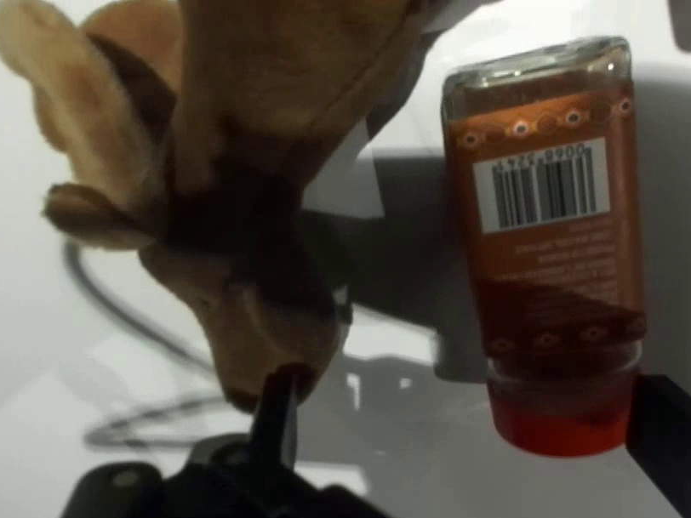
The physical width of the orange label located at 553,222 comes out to 0.041 m.
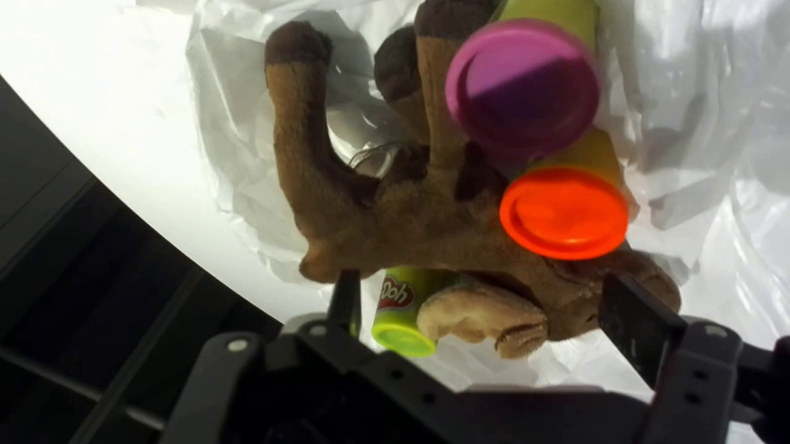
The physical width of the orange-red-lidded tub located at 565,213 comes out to 0.048 m.
